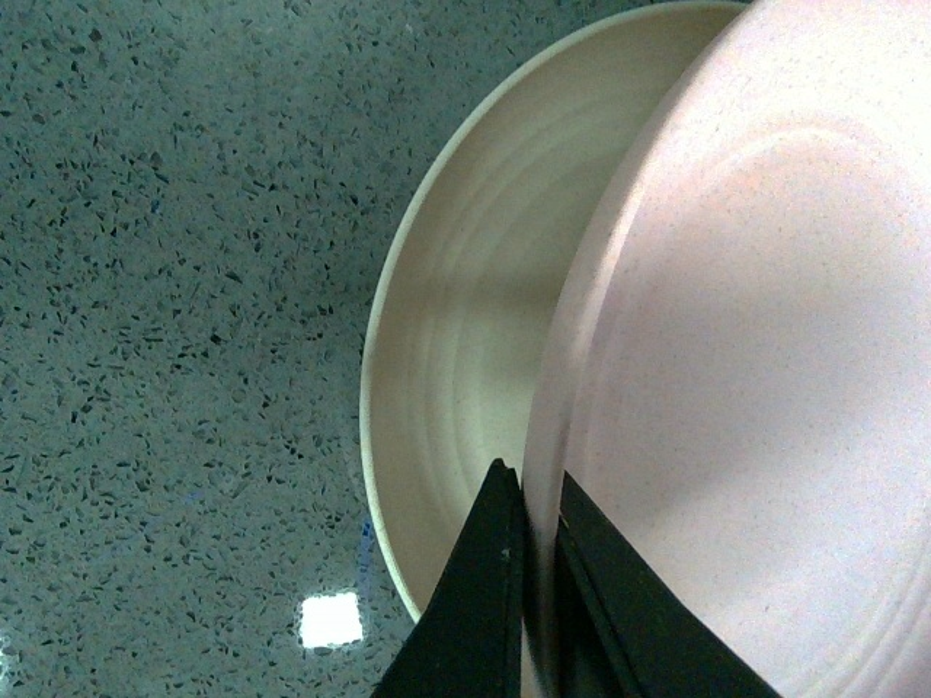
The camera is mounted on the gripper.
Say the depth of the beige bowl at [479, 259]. about 16.2 centimetres
